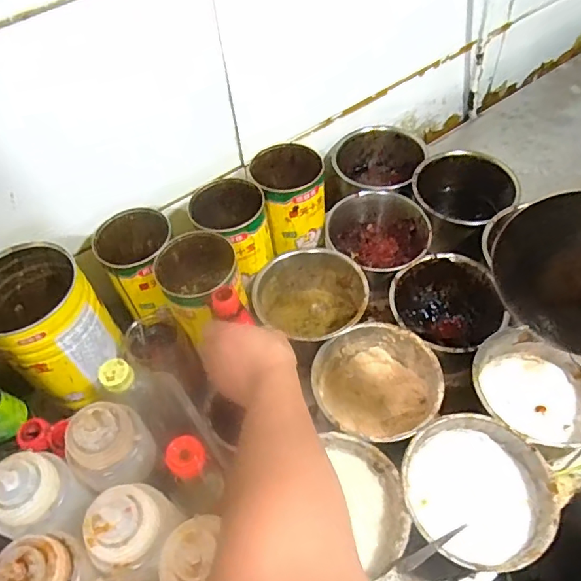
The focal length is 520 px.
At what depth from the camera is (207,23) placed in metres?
0.63

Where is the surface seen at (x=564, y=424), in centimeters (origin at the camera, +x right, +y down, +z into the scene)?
(33.8, 16.5, 63.5)

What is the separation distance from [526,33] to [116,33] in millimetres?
851

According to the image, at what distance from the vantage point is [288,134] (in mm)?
834

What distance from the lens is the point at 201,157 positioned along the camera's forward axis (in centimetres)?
75.4

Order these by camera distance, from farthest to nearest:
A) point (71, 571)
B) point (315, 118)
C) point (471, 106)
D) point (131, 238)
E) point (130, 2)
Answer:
point (471, 106) > point (315, 118) > point (131, 238) > point (130, 2) > point (71, 571)

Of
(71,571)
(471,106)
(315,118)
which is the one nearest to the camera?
(71,571)

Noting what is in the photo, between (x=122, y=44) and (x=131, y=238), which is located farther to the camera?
(x=131, y=238)

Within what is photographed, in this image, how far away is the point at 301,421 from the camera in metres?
0.42

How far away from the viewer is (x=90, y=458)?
1.470 feet

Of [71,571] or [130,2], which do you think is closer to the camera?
[71,571]

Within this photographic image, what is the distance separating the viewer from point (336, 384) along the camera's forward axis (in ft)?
2.37

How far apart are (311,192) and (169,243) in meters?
0.21

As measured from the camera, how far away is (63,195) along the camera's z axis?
657 millimetres

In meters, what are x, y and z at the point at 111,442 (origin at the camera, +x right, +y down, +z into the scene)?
(-0.156, 0.133, 0.451)

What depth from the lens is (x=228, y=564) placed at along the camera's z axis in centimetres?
27.4

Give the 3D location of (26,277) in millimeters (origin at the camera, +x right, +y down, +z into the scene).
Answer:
(-329, -16, 642)

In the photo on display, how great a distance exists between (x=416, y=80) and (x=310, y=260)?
1.368ft

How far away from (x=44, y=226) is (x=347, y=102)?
0.51 meters

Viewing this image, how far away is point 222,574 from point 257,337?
10.85 inches

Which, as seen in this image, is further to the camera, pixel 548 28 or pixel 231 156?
pixel 548 28

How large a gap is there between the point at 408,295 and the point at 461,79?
0.49m

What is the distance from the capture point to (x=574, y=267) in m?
0.40
